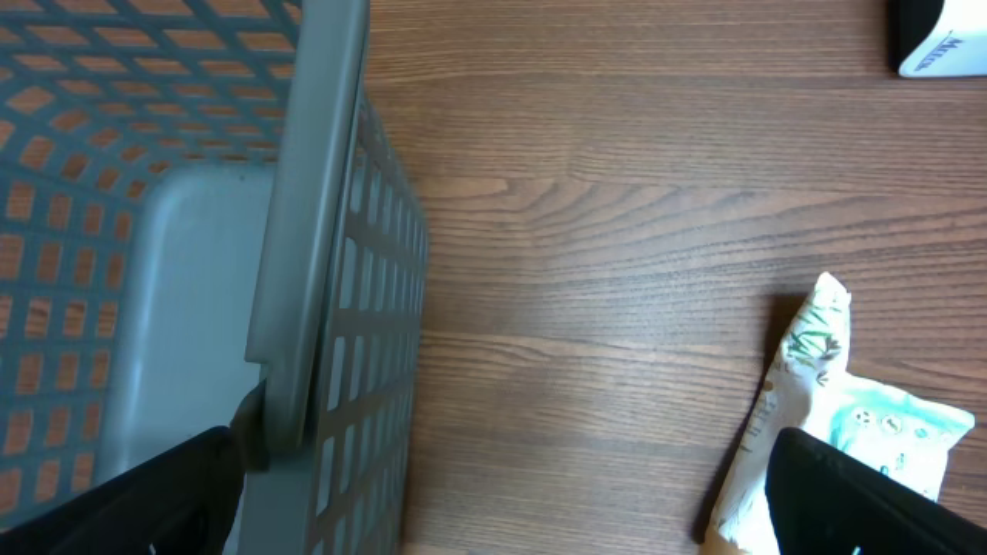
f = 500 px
Give me the depth of the green packet at (896, 430). Round it. Reply in plain English. That's 0.32 meters.
Tell me the sideways offset of the green packet at (896, 430) relative to the end effector. Round it. Reply in plain English. 0.26 meters right or so.
